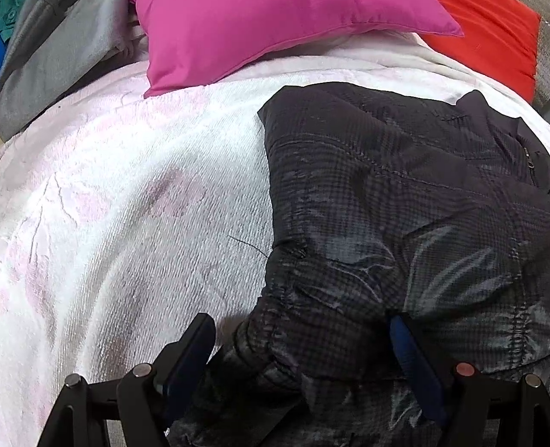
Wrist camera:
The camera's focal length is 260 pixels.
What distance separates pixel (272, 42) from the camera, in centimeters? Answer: It's 22.7 cm away.
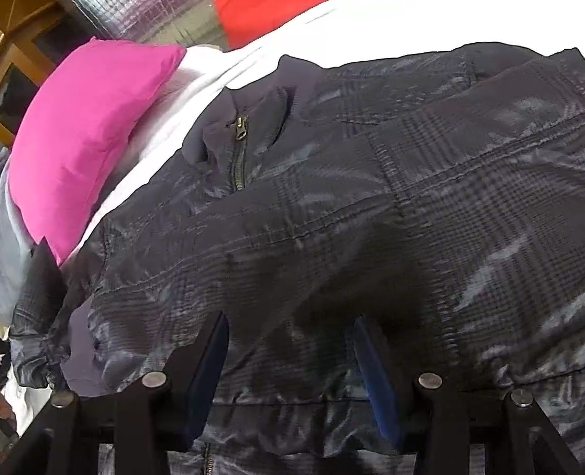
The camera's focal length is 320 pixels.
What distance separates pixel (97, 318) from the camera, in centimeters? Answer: It's 20.5 cm away.
